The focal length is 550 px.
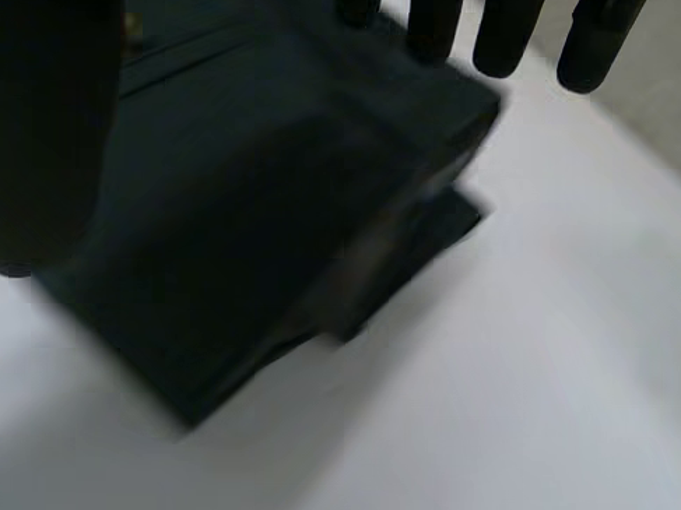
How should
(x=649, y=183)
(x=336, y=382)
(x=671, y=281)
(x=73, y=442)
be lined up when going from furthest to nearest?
(x=649, y=183) → (x=671, y=281) → (x=336, y=382) → (x=73, y=442)

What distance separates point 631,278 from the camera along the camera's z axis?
0.371 meters

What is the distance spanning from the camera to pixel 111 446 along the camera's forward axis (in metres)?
0.152

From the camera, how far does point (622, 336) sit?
1.045ft

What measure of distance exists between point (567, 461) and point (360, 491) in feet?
0.341

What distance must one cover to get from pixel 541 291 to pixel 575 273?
1.83 inches

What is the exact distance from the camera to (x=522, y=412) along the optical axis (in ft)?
0.781

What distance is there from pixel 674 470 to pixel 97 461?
0.256 meters

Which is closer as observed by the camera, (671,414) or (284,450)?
(284,450)

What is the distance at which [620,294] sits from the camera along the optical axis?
0.349m

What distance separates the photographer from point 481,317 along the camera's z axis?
26.4cm

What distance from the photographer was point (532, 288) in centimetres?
30.2

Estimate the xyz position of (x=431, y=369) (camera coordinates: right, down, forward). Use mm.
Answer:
(37, 47, 228)

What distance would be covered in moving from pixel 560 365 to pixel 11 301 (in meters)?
0.235

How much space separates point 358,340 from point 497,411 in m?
0.067

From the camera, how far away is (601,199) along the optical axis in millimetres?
438

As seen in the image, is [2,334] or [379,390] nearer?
[2,334]

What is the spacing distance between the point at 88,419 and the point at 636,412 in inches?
10.00

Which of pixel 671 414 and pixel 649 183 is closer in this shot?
pixel 671 414

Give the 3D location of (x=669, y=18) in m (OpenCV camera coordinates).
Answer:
(0.335, -0.241, 0.548)

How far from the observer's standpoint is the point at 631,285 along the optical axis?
36.5 cm

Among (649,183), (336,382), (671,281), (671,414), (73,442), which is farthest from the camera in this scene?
(649,183)

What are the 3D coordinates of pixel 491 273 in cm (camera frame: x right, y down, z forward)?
(8.0, 0.9, 29.2)
